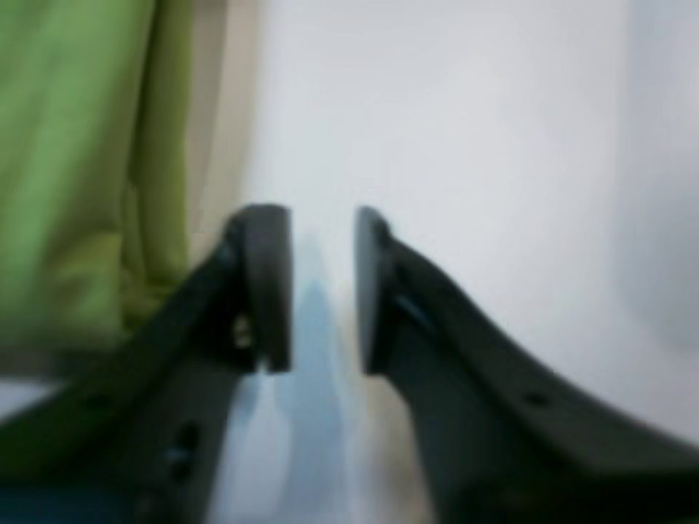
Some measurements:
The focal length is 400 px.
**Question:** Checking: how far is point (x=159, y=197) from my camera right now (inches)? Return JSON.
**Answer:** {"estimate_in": 6}

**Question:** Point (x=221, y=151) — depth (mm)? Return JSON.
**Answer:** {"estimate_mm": 145}

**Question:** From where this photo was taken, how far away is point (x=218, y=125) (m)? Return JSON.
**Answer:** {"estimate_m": 0.15}

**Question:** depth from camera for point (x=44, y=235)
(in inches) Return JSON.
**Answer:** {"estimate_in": 5}

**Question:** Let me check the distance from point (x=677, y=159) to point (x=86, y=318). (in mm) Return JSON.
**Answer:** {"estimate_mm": 211}

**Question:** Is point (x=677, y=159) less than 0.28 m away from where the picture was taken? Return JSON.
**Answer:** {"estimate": true}

